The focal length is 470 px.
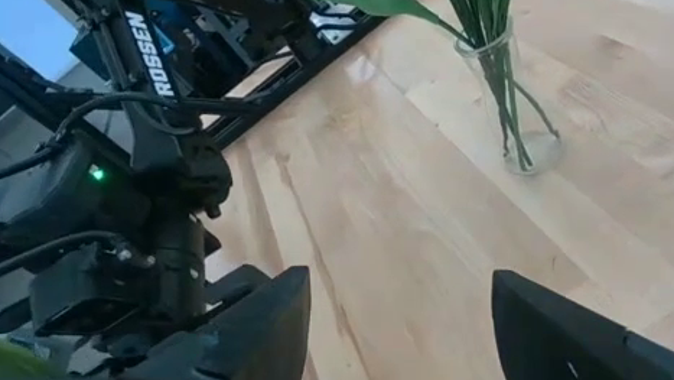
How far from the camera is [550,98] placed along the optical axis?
461 mm

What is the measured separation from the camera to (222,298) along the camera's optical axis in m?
0.277

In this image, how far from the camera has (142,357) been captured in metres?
0.293

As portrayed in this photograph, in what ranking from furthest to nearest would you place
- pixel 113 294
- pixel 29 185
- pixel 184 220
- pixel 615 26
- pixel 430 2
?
pixel 430 2
pixel 615 26
pixel 184 220
pixel 29 185
pixel 113 294

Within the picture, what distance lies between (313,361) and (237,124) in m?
0.478

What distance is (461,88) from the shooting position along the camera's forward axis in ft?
1.805

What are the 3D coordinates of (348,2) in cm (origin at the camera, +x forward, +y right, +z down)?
(32.6, 0.8, -12.9)

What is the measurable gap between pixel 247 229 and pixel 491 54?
1.301 ft

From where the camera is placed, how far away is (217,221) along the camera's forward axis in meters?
0.680

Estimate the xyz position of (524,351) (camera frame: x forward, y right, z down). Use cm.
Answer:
(8.6, 3.6, 3.1)

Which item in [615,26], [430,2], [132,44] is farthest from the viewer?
[430,2]

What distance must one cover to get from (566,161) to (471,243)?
111 millimetres

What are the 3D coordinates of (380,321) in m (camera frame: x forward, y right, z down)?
(0.416, 0.039, 0.118)

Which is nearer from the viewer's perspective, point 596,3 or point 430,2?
point 596,3

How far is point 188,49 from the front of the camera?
9.719ft

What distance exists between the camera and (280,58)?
2.801 ft

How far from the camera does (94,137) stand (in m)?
0.347

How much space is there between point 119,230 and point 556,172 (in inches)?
13.94

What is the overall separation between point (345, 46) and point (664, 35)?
46.0 centimetres

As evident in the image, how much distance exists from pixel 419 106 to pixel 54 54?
5.284 m

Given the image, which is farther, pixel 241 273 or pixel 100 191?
pixel 100 191

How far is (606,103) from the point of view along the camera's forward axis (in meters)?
0.418

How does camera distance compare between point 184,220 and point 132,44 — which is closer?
point 184,220
